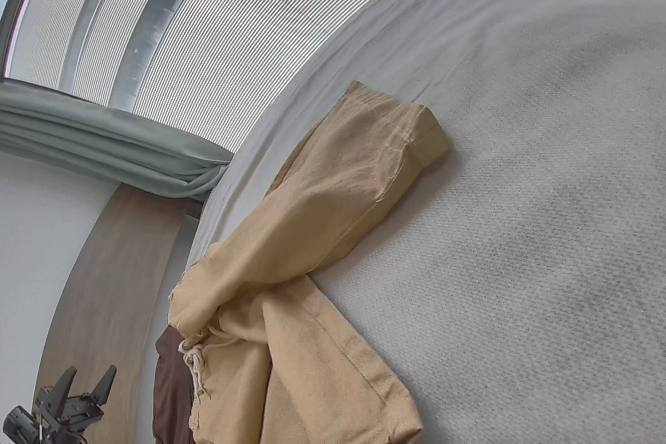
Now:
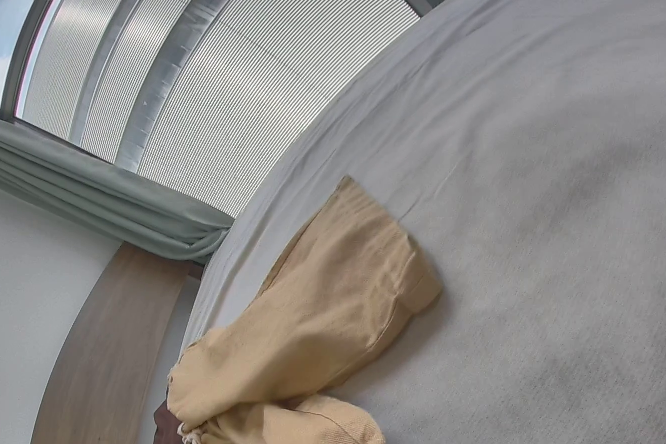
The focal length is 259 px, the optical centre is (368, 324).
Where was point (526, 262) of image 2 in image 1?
[532, 117]
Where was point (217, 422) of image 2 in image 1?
[219, 323]
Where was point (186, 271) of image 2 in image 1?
[185, 210]
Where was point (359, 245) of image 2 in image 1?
[368, 124]
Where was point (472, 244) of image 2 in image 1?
[480, 110]
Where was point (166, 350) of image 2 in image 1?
[168, 288]
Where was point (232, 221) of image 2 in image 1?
[232, 155]
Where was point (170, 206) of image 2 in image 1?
[168, 144]
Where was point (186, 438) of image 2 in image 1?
[187, 355]
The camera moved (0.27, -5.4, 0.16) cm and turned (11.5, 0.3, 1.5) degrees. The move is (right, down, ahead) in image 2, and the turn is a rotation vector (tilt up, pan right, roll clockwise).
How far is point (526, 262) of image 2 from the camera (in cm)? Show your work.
Same point in image 1: (532, 117)
Lens distortion: too large to triangulate
Depth ~ 11.0 cm
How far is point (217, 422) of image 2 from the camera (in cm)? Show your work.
Same point in image 1: (219, 323)
Lens distortion: too large to triangulate
Depth ~ 23.9 cm
